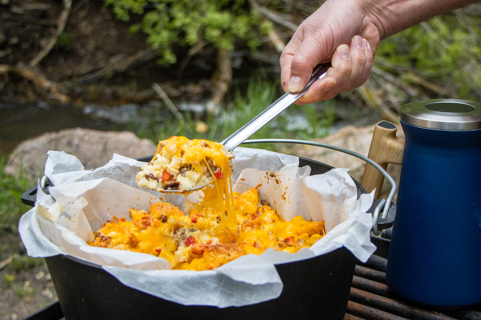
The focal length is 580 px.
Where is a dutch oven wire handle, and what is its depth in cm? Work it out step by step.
Position in the image: (376, 205)
Opposite edges: (24, 193), (396, 188)
Apparent size = √((396 - 24)² + (193 - 188)²) = 372 px
Physical size ≈ 33.6 cm
Distance from the camera = focal length · physical size / apparent size = 580 · 33.6 / 372 = 52.4 cm
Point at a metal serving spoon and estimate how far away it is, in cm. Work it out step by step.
Position in the image: (266, 116)
Opposite edges: (162, 191), (329, 63)
Apparent size = √((329 - 162)² + (191 - 63)²) = 210 px
Physical size ≈ 21.5 cm
Distance from the camera = focal length · physical size / apparent size = 580 · 21.5 / 210 = 59.4 cm
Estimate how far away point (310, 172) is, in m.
0.635
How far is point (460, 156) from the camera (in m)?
0.555
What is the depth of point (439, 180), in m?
0.569
